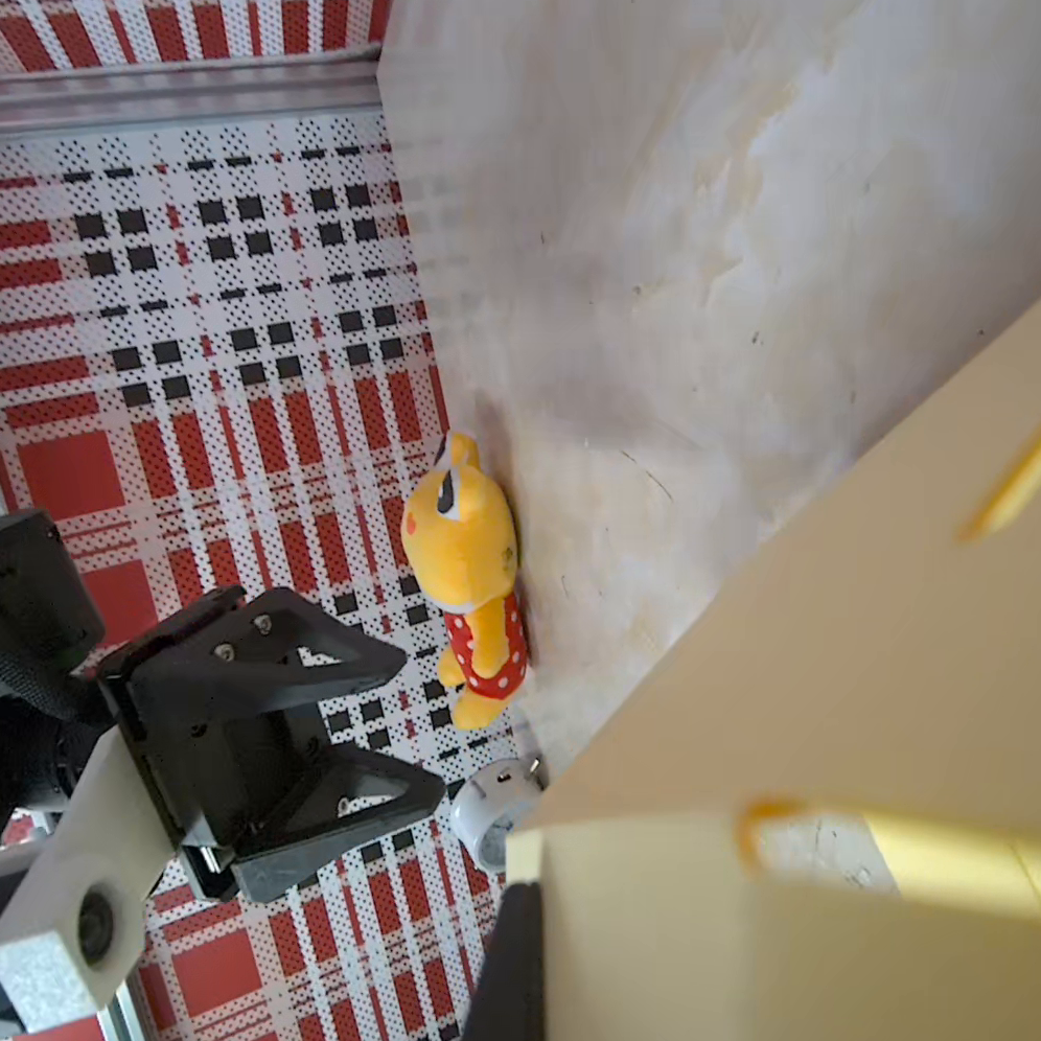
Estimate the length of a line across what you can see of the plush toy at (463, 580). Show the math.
Real size ≈ 6.9 cm
Endpoints: (424, 591), (516, 567)
Size in the image = √((516 − 424)² + (591 − 567)²) = 95 px
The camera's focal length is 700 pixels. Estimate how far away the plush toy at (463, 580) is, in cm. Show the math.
Depth = focal length × real size / size in the image = 700 × 6.9 / 95 = 50.8 cm
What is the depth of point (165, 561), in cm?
66.4
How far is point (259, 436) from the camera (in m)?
0.683
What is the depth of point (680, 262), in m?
0.254
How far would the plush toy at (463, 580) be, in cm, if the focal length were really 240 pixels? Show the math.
Depth = focal length × real size / size in the image = 240 × 6.9 / 95 = 17.4 cm
